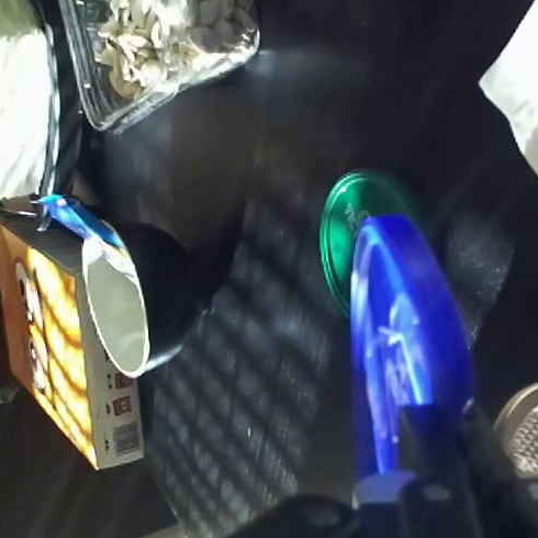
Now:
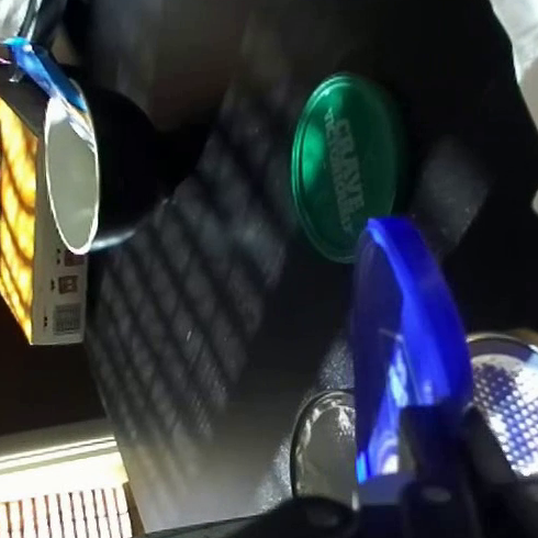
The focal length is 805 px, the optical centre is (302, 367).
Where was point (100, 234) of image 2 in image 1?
[152, 354]
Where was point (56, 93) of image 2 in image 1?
[91, 236]
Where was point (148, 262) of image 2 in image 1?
[197, 371]
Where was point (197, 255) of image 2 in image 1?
[243, 355]
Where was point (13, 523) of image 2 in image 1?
out of view
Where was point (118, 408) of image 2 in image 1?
[189, 514]
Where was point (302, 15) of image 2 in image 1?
[306, 126]
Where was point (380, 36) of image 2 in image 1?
[383, 132]
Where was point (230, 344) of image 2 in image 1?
[291, 433]
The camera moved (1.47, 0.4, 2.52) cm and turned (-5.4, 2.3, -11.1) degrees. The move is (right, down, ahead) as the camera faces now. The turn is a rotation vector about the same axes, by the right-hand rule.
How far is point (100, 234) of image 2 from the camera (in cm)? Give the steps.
Match in image 1: (152, 354)
Lens distortion: small
Without the rotation = (152, 354) rotated by (5.4, -2.3, 11.1) degrees = (130, 245)
Parallax in x = 130 - 100 = 30 px
Pixels from centre = 130 - 302 = -172 px
Depth = (focal length * move right - pixels from centre * move ahead) / parallax = (805 * 1.47 - (-172) * 2.52) / 30 = (1183.35 - (-433.44)) / 30 = 1616.79 / 30 = 53.9 cm
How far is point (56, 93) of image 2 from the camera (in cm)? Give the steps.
Match in image 1: (91, 236)
Lens distortion: small
Without the rotation = (91, 236) rotated by (5.4, -2.3, 11.1) degrees = (89, 112)
Parallax in x = 89 - 56 = 33 px
Pixels from centre = 89 - 302 = -213 px
Depth = (focal length * move right - pixels from centre * move ahead) / parallax = (805 * 1.47 - (-213) * 2.52) / 33 = (1183.35 - (-536.76)) / 33 = 1720.11 / 33 = 52.1 cm
